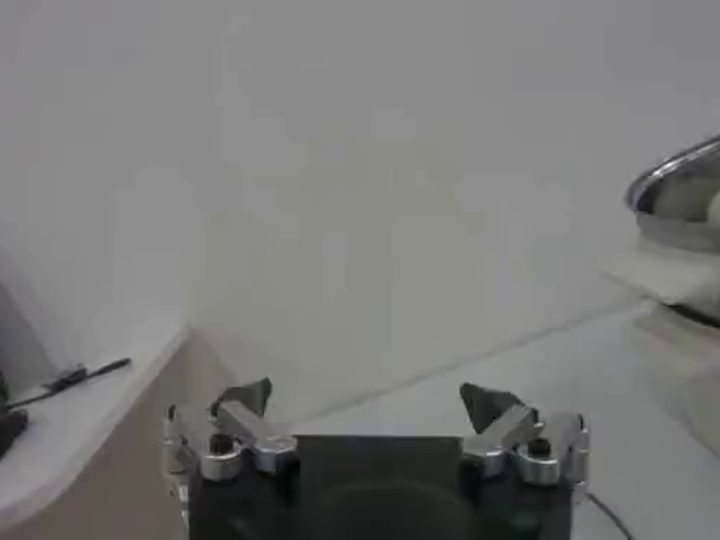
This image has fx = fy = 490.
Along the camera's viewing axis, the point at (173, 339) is 622 millimetres out.
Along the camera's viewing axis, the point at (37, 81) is 585 millimetres out.
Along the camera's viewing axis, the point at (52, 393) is 570 millimetres out.
